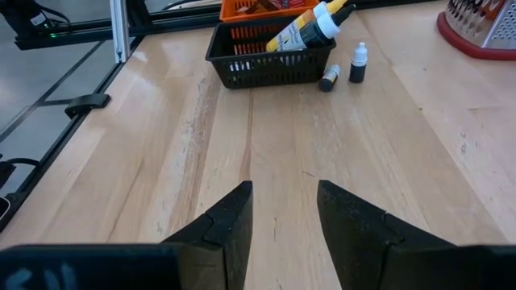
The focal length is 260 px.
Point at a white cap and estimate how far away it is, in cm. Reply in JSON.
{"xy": [359, 60], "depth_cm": 31.0}
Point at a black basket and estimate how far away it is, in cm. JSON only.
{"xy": [250, 68], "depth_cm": 32.9}
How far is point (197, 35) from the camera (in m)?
0.521
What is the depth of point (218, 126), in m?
0.314
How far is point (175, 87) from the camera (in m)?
0.390
